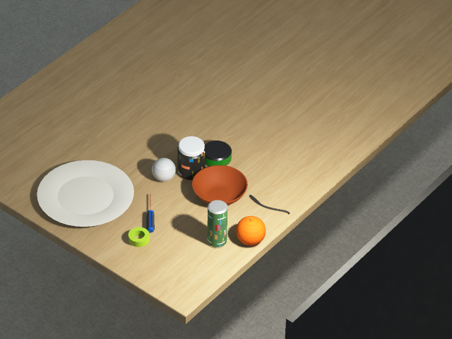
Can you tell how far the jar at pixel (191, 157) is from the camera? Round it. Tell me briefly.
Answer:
Its depth is about 4.9 meters.
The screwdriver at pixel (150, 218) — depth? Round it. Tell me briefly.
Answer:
4.8 meters, roughly.
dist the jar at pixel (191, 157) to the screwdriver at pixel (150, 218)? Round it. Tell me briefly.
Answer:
That's roughly 0.2 meters.
